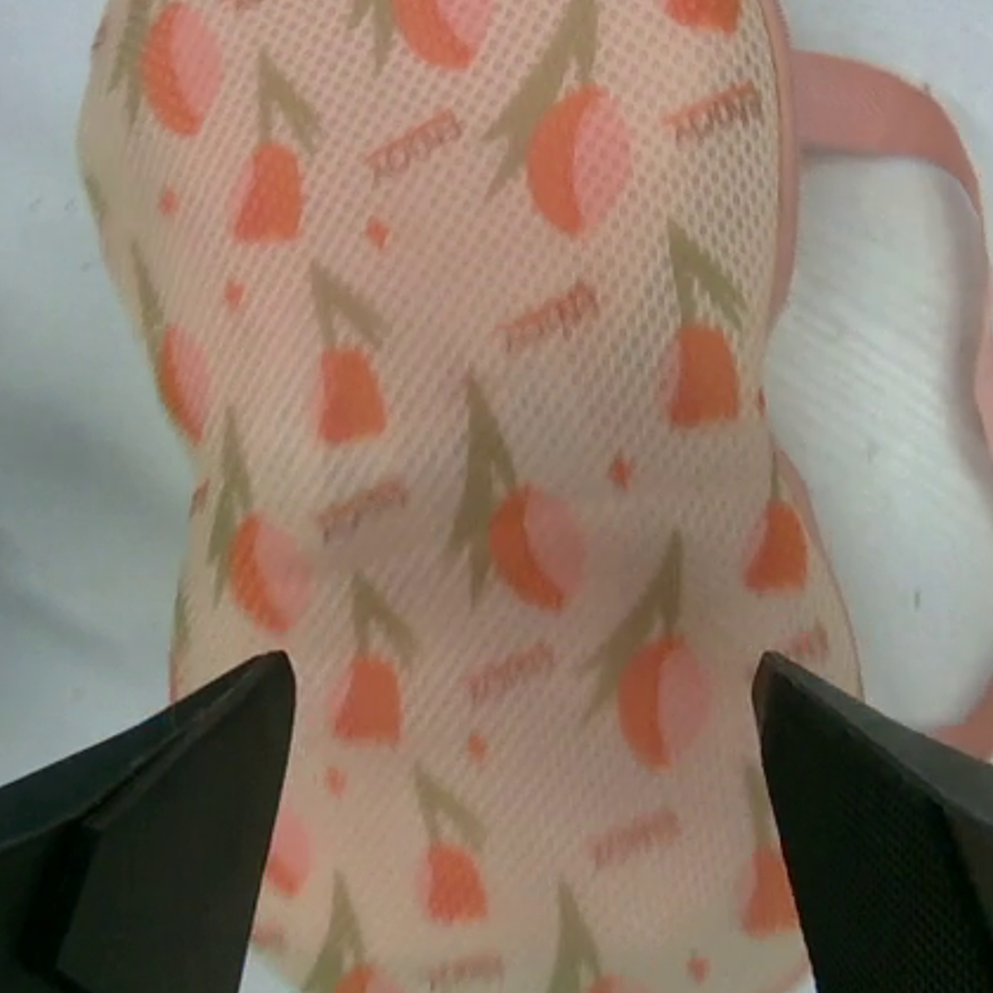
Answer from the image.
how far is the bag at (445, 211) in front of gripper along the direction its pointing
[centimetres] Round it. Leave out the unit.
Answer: 9
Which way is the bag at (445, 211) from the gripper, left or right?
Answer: left
